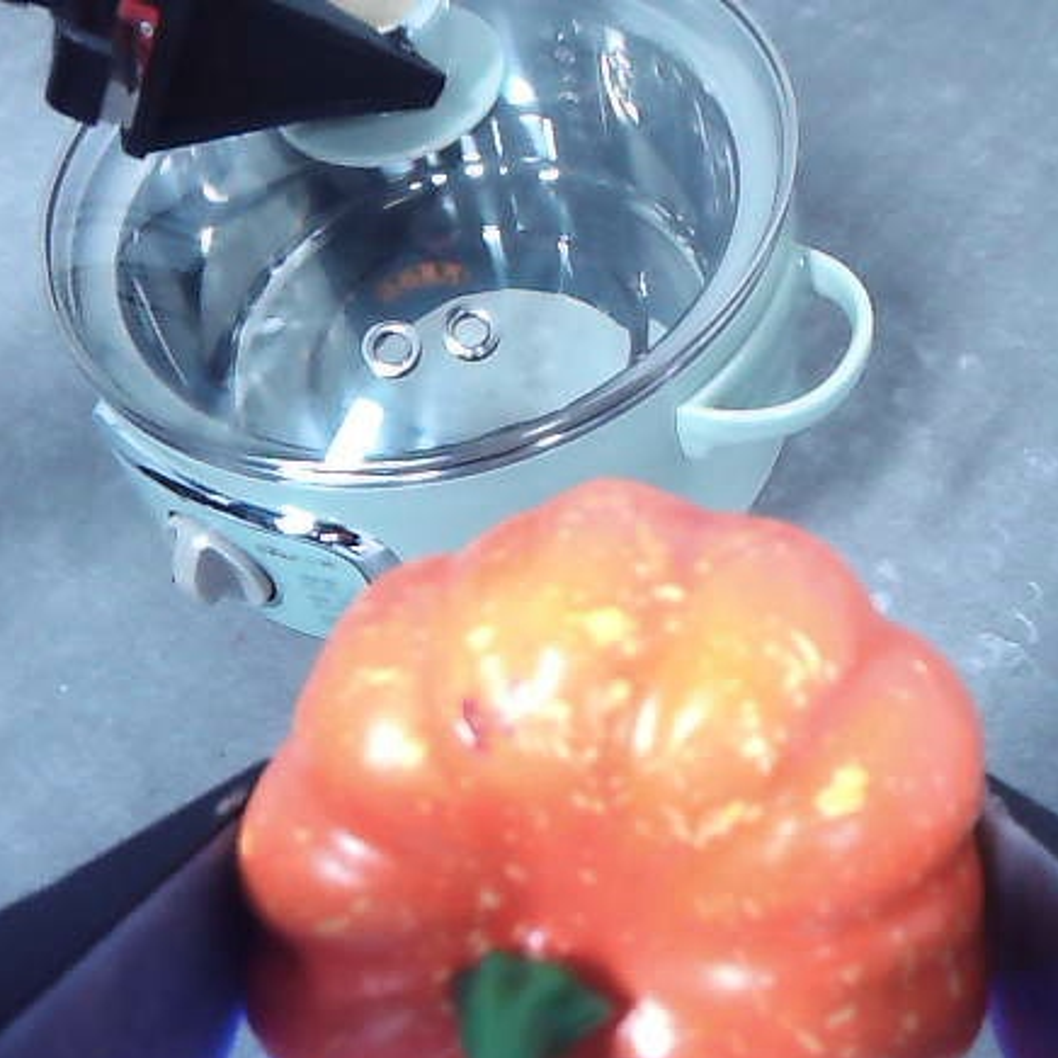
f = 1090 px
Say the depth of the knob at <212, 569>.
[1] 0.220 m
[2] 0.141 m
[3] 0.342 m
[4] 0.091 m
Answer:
3
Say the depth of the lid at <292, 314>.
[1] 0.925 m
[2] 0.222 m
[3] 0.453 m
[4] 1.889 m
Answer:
3
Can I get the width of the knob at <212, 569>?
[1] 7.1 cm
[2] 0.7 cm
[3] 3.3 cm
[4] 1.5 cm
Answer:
3
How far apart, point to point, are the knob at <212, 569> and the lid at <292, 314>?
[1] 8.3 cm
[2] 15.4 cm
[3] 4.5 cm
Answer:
2
